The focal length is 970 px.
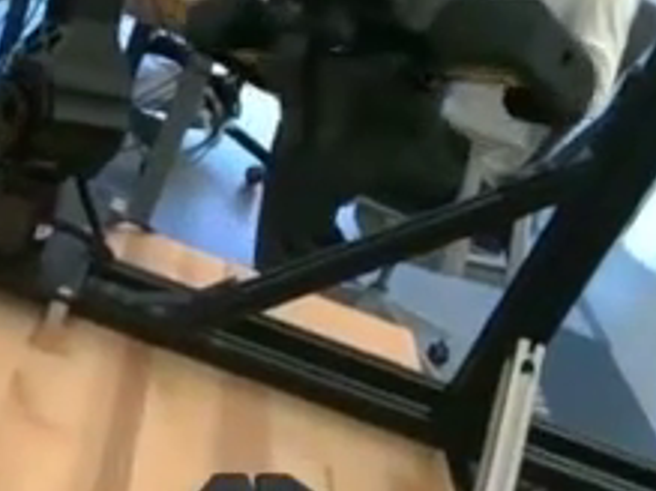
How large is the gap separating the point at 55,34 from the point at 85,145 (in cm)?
7.2

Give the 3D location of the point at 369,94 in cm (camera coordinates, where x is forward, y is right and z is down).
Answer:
(40.6, 1.5, -6.0)

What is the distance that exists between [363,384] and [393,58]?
1.323 ft

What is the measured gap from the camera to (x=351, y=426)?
725 millimetres

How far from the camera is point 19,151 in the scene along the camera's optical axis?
2.060 ft

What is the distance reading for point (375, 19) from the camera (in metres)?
0.398

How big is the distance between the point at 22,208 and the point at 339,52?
0.335 metres

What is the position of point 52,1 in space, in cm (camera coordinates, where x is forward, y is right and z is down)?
(62.6, -17.8, -15.8)

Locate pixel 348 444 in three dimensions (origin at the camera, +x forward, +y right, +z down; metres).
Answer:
(0.697, 0.014, 0.143)

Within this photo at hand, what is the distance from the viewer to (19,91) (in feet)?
2.043

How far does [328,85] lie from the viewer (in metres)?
0.407

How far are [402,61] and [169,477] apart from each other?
0.978 feet

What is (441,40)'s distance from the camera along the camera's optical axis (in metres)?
0.383

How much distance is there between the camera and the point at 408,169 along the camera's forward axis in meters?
0.435

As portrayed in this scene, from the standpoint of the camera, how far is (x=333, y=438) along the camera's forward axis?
0.696 m

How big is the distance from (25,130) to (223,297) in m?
0.185

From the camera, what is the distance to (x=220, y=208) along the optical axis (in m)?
3.226

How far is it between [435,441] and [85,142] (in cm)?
34.3
